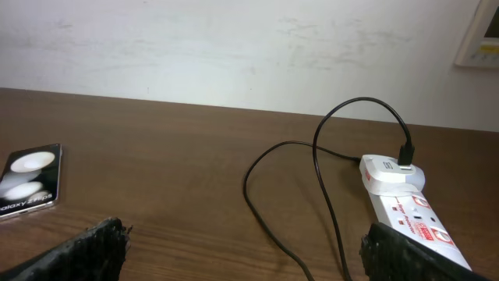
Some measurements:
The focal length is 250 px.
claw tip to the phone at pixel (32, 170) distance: 437 millimetres
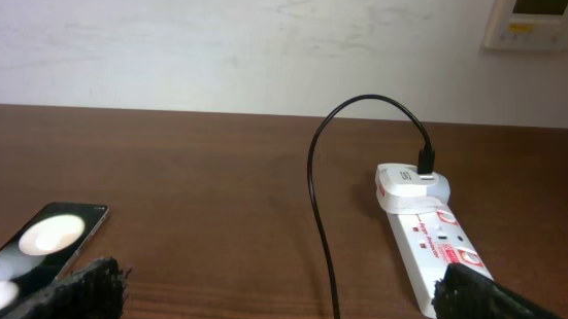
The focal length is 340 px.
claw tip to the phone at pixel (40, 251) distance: 319 millimetres
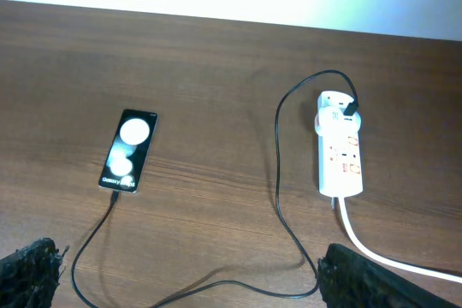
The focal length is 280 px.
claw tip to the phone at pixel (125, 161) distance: 432 millimetres
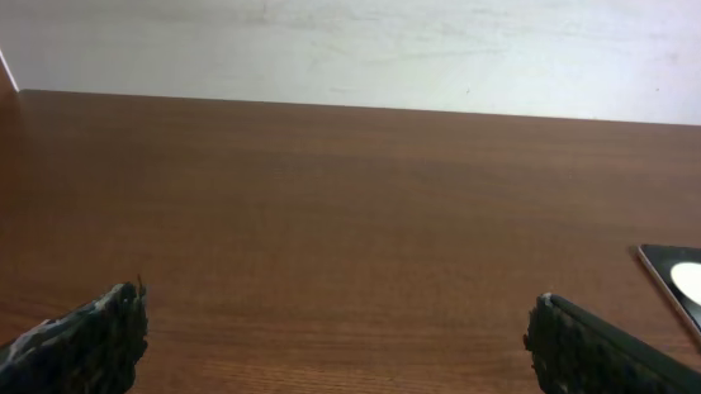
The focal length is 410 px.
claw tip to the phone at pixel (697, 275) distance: 381 millimetres
